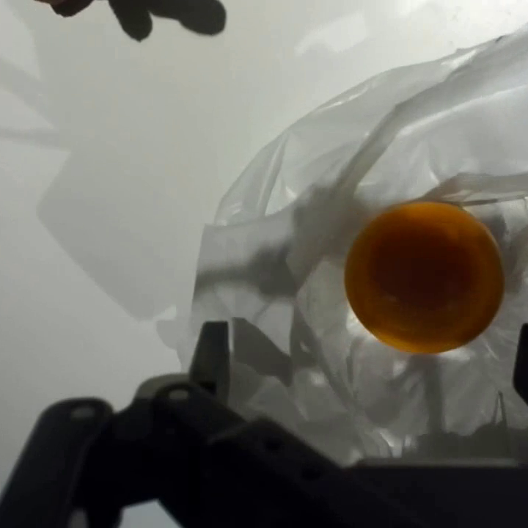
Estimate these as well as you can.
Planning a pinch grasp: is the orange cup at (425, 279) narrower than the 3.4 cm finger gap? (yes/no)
no
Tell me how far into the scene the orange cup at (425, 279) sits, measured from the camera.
I'd say 6.8 in.
